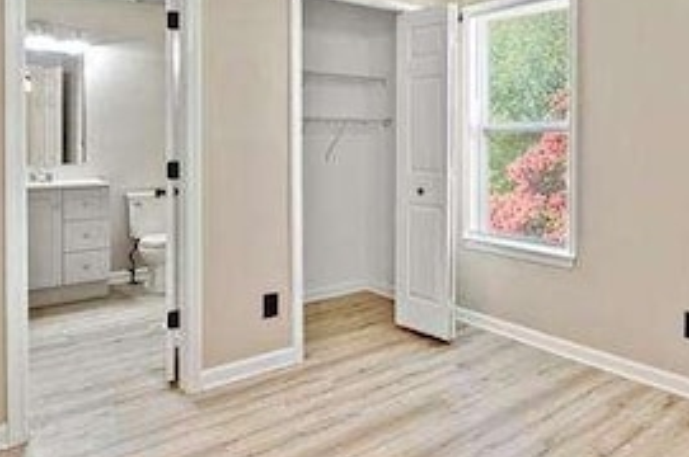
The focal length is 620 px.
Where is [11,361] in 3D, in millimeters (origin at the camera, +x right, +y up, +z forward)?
(-1260, -487, 2903)

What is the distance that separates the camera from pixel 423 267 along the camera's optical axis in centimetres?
397

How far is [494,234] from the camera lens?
4029 mm

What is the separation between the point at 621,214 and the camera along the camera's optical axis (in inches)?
122

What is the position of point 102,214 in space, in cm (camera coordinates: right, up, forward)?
(-173, 17, 518)

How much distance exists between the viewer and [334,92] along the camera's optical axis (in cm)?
483

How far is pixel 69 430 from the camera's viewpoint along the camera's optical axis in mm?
3031

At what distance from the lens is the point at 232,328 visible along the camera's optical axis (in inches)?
134

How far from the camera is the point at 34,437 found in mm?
2988

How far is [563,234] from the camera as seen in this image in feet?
11.7

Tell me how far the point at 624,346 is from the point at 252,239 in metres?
2.02

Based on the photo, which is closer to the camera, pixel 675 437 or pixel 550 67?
pixel 675 437

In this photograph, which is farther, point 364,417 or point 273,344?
point 273,344

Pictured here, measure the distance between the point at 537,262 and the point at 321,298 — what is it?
1.93 metres

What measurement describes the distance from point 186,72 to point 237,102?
0.28m

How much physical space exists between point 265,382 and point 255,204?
0.89 meters

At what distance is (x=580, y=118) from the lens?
322 centimetres

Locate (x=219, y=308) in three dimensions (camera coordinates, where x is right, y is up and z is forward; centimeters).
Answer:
(-56, -36, 335)

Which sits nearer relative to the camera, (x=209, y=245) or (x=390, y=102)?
(x=209, y=245)

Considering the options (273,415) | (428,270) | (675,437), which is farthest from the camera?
(428,270)

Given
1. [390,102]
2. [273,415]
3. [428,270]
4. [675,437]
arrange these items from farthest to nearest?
[390,102] → [428,270] → [273,415] → [675,437]

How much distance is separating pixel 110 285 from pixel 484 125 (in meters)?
3.36

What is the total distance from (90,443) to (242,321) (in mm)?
815
